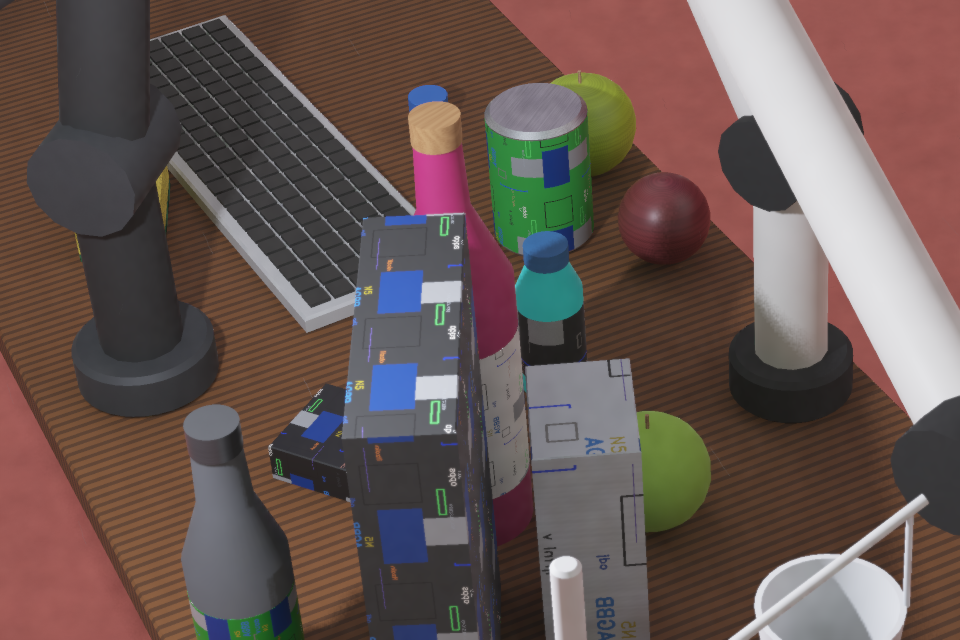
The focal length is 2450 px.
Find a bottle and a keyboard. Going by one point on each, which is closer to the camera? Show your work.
Bottle: at (234, 541), depth ≈ 132.5 cm
Keyboard: at (270, 169), depth ≈ 188.5 cm
Depths: 132.5 < 188.5
Closer to the camera: bottle
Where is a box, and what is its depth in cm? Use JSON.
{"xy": [420, 436], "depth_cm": 119.8}
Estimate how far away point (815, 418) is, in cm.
161.7
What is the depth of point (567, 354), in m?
1.637
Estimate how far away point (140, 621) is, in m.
2.436
